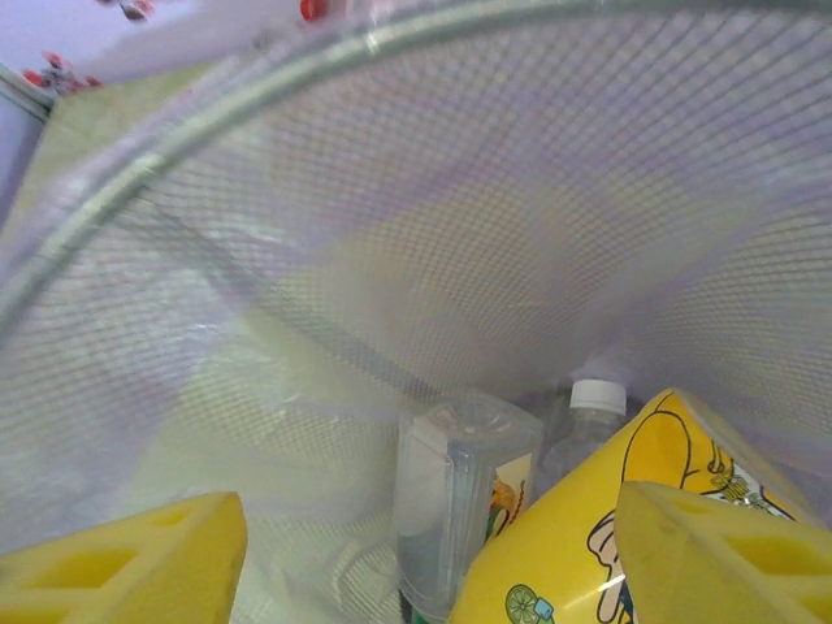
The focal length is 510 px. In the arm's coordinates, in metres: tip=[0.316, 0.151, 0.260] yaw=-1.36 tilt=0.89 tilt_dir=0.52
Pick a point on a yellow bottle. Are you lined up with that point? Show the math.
Yellow bottle: pixel (586, 546)
Going straight down, the gripper lands at: (537, 515)
Gap right in the image: about 0.017 m
Gap up in the image: about -0.011 m
Image right, in the arm's axes = (cos(yaw), sin(yaw)) = (cos(-1.36), sin(-1.36)) = (0.209, -0.978)
Image up, in the arm's axes = (-sin(yaw), cos(yaw)) = (0.978, 0.209)
Move = gap right * image right + gap up * image up = 0.017 * (0.209, -0.978) + (-0.011) * (0.978, 0.209) = (-0.007, -0.019) m
Goal = tip + move = (0.316, 0.151) + (-0.007, -0.019) = (0.309, 0.132) m
Distance to move = sqrt((-0.007)^2 + (-0.019)^2) = 0.02025 m
Lined up (within 0.02 m)? 0.02025 >= 0.02, so no
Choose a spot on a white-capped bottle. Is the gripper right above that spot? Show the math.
White-capped bottle: pixel (594, 403)
Going straight down, the gripper lands at: (537, 515)
Gap right in the image: about 0.022 m
Gap up in the image: about 0.059 m
Image right, in the arm's axes = (cos(yaw), sin(yaw)) = (cos(-1.36), sin(-1.36)) = (0.209, -0.978)
Image up, in the arm's axes = (-sin(yaw), cos(yaw)) = (0.978, 0.209)
Move = gap right * image right + gap up * image up = 0.022 * (0.209, -0.978) + 0.059 * (0.978, 0.209) = (0.062, -0.009) m
Goal = tip + move = (0.316, 0.151) + (0.062, -0.009) = (0.378, 0.142) m
Distance to move = sqrt(0.062^2 + (-0.009)^2) = 0.063 m
Lined up (within 0.02 m)? 0.063 >= 0.02, so no
